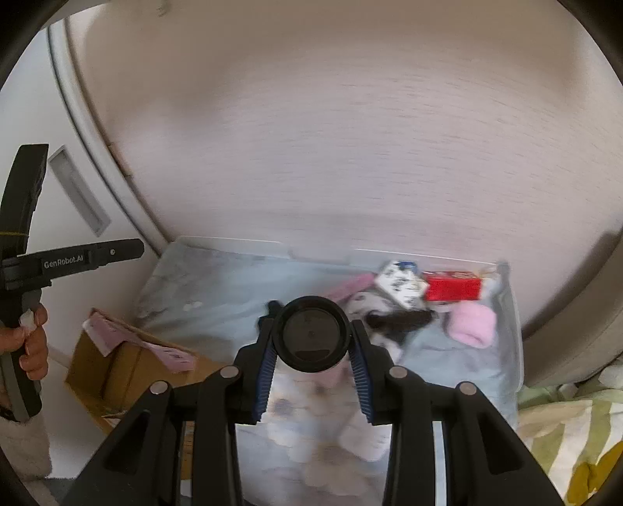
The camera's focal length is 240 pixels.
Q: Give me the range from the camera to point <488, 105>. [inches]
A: 5.6 inches
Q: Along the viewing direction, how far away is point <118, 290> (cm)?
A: 35.8 centimetres
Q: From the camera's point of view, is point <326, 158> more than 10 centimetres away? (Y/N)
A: Y
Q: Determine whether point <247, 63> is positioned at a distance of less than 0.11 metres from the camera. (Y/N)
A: N
